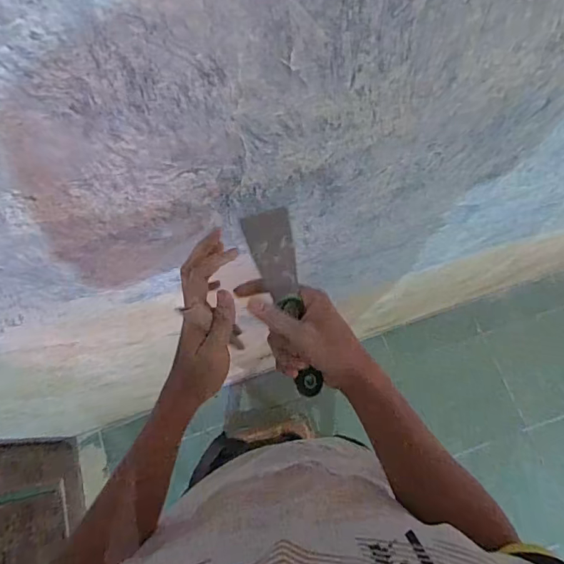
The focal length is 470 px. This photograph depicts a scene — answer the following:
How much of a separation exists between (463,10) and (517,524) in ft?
6.59

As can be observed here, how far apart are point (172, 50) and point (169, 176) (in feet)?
0.49

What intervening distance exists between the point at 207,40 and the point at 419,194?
1.510 ft

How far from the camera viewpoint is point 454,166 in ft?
2.14

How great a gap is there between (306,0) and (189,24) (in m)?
0.08

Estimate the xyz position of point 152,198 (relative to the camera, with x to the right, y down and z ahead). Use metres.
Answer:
(-0.130, -0.083, 0.473)

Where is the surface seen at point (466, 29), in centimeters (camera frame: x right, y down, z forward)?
(15.1, -20.7, 38.8)

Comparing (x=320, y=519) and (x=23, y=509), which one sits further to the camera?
(x=23, y=509)

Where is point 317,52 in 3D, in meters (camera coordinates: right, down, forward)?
(0.027, -0.174, 0.359)

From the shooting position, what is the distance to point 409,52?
0.39 meters

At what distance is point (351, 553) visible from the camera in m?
0.30

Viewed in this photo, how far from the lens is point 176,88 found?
349 mm

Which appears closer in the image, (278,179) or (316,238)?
(278,179)

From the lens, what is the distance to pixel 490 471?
6.222 feet

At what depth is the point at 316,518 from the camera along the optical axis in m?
0.35

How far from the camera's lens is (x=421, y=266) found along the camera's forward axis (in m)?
1.11

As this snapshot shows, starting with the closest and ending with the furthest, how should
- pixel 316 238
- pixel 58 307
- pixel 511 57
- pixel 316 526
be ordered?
pixel 316 526, pixel 511 57, pixel 58 307, pixel 316 238

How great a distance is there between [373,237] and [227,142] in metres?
0.44

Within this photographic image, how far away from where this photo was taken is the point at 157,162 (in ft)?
1.39

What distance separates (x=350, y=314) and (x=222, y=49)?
1.23 m

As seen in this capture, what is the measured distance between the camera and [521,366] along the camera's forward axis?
1967mm

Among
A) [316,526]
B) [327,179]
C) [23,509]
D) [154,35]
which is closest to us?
[154,35]

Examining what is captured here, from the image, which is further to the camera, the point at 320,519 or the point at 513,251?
the point at 513,251
